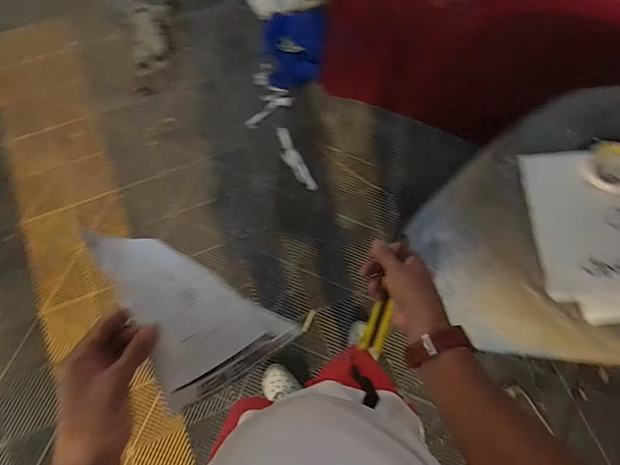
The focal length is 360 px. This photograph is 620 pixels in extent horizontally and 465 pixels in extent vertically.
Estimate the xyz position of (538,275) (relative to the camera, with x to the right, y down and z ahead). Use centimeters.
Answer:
(42.4, 8.0, 68.2)

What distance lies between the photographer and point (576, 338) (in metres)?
0.701

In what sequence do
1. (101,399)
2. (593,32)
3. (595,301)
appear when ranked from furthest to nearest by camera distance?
(593,32) > (595,301) > (101,399)

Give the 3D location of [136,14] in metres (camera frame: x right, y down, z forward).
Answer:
(-0.775, -0.971, 1.549)

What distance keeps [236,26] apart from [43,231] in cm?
121.8

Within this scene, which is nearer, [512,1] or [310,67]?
[512,1]

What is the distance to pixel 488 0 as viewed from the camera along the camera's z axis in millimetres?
1214

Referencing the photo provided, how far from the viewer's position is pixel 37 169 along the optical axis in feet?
4.665

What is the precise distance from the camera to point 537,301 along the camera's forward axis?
0.707m

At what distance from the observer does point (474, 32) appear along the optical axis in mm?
1279

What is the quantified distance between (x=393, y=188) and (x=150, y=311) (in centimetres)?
131.8

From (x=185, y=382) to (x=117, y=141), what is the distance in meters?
1.483

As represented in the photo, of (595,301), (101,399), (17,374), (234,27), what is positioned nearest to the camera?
(101,399)

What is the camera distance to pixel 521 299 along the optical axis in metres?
0.752

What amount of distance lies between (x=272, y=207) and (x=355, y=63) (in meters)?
0.721

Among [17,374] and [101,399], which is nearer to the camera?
[101,399]

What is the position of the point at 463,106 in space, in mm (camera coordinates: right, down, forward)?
(580, -478, 1364)

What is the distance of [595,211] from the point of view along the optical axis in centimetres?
65.4

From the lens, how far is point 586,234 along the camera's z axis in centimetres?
65.5

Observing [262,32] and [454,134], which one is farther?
[262,32]

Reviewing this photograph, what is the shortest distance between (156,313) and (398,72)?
1408mm

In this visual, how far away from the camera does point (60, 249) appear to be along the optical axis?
1.451m

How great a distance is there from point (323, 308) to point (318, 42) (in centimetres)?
121.1
